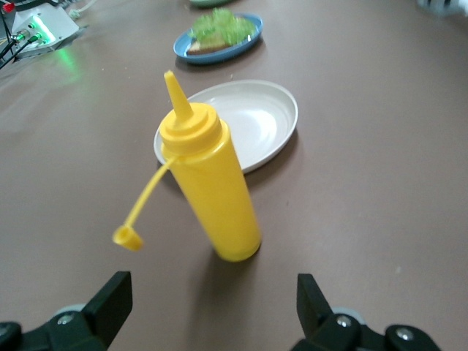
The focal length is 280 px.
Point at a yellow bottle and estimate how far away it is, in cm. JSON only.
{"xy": [205, 168], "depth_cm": 17.6}
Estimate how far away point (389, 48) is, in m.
0.453
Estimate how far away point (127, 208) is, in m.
0.351
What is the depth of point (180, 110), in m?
0.167
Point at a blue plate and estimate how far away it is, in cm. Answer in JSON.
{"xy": [183, 44], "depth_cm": 61.5}
